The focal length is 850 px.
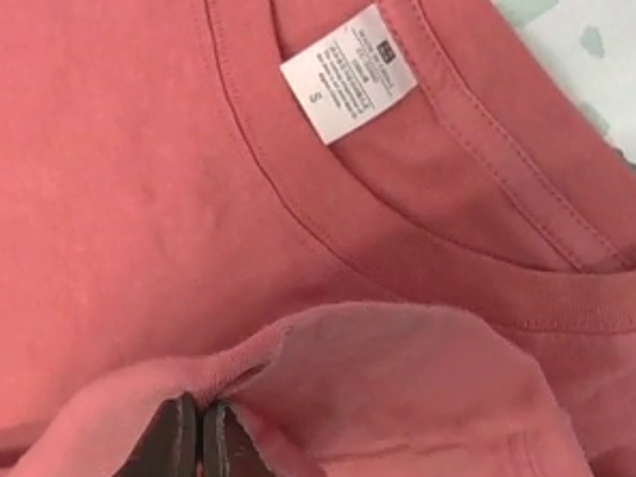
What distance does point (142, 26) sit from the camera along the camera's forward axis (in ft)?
0.84

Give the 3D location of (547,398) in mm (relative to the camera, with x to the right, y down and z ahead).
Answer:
(62, 44, 237)

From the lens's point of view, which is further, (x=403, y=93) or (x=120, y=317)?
(x=120, y=317)

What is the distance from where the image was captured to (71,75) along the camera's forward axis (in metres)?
0.27

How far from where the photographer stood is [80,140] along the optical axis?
0.890 ft

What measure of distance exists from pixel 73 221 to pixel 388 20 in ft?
0.40

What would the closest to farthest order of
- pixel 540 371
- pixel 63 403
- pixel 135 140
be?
1. pixel 540 371
2. pixel 135 140
3. pixel 63 403

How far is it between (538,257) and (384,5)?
0.270 feet

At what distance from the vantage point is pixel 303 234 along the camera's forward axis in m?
0.26

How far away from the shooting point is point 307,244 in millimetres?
264

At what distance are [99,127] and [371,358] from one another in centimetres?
11.8

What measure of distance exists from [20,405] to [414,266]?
0.16 meters

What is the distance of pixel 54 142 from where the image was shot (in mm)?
273

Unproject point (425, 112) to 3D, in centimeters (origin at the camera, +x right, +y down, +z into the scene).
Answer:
(2.9, -3.5, 24.5)

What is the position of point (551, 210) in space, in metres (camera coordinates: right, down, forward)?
(0.063, -0.007, 0.242)

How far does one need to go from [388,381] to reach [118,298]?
107mm

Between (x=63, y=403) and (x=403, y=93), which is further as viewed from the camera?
(x=63, y=403)

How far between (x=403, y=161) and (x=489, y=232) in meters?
0.03

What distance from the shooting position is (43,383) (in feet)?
0.98

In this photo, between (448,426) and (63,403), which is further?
(63,403)

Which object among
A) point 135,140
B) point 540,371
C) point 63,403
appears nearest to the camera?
point 540,371

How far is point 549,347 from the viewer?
0.831 feet

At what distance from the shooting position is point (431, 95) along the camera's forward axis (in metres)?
0.24
